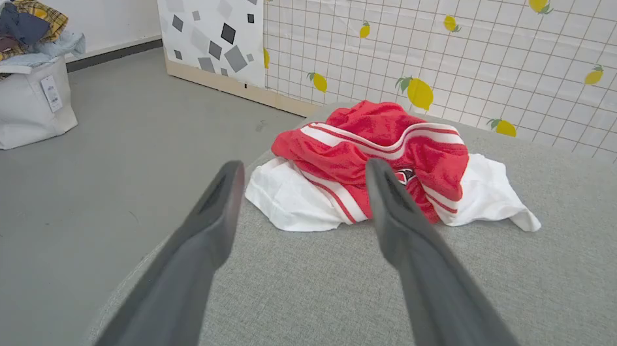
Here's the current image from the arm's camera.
<question>How far does the camera sit from the surface at [66, 274]? Round it. Write numbers in words.</question>
<answer>Sixty-six centimetres.</answer>
<question>How far is the surface at [175, 193] from me, looking through this camera? Round it. Write numbers in words.</question>
<answer>Eighty-seven centimetres.</answer>
<question>How far is the surface at [284, 44] to the surface at [175, 193]? Round it. Write numbers in words.</question>
<answer>Sixty-three centimetres.</answer>
<question>How far does the camera sit from the surface at [137, 219]? Round it. Write numbers in words.</question>
<answer>Seventy-nine centimetres.</answer>
<question>Checking: how far is the surface at [284, 44] from my camera right now? Round it. Write numbers in words.</question>
<answer>One hundred ten centimetres.</answer>
<question>Can you tell how far the surface at [606, 141] is from the camera? Round it. Write numbers in words.</question>
<answer>Eighty-three centimetres.</answer>
<question>What's the camera's distance to the surface at [431, 34]? Round it. Write numbers in words.</question>
<answer>Eighty-eight centimetres.</answer>
<question>what's the real distance the surface at [431, 34] to the surface at [66, 274]
Round it. Write numbers in words.</question>
<answer>One hundred eight centimetres.</answer>
